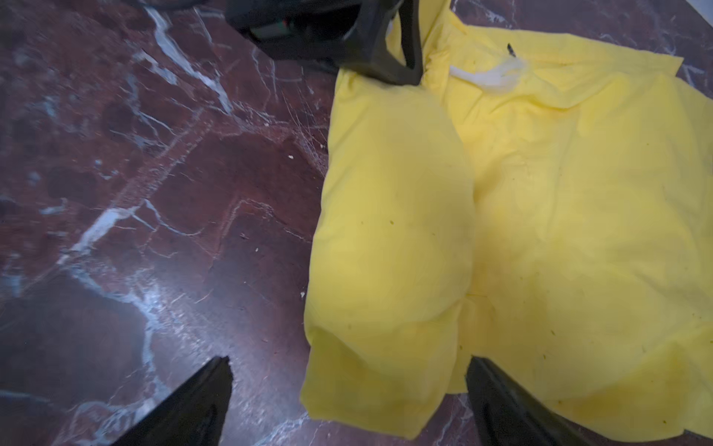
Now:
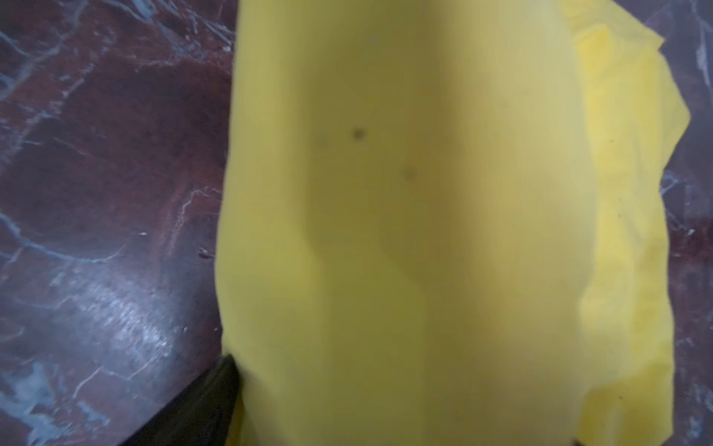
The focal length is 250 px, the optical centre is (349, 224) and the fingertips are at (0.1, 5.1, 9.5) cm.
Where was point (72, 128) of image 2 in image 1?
[188, 168]
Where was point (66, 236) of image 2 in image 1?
[178, 221]
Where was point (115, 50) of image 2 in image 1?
[212, 129]
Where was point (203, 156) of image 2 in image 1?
[248, 182]
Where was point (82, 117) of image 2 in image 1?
[194, 162]
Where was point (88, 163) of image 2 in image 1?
[193, 185]
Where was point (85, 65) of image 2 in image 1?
[198, 138]
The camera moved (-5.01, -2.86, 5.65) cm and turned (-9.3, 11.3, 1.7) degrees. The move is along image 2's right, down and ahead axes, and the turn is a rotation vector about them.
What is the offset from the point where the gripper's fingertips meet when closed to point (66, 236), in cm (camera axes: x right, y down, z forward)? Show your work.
Same point in image 1: (178, 221)
Lens distortion: small
Corrected for the turn = (178, 221) rotated by (9.3, -11.3, -1.7) degrees = (89, 182)
Parallax in y = 182 - 236 = -54 px
Pixels from centre = 182 - 224 = -42 px
Depth = (focal length * move down - pixels from centre * move ahead) / parallax = (250 * (-2.86) - (-42) * 5.65) / (-54) = (-715 - (-237.3)) / (-54) = -477.7 / (-54) = 8.8 cm
Right of the camera = (x - centre x) * depth / focal length = (66 - 349) * 8.8 / 250 = -10.0 cm
Down from the camera = (y - centre y) * depth / focal length = (236 - 224) * 8.8 / 250 = 0.4 cm
From the fingertips = (right, down, depth) - fingertips = (-10.0, 0.4, 8.8) - (0.1, 5.1, 9.5) = (-10.1, -4.7, -0.7) cm
Between the fingers? no
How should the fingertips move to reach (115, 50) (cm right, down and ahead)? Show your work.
Same point in image 1: (212, 129)
Lens distortion: small, but non-square pixels can throw off triangulation
Depth ~ 9.6 cm
Right of the camera ~ -9.1 cm
Down from the camera ~ -6.3 cm
From the fingertips = (right, down, depth) - fingertips = (-9.1, -6.3, 9.6) - (0.1, 5.1, 9.5) = (-9.2, -11.4, 0.1) cm
Between the fingers? no
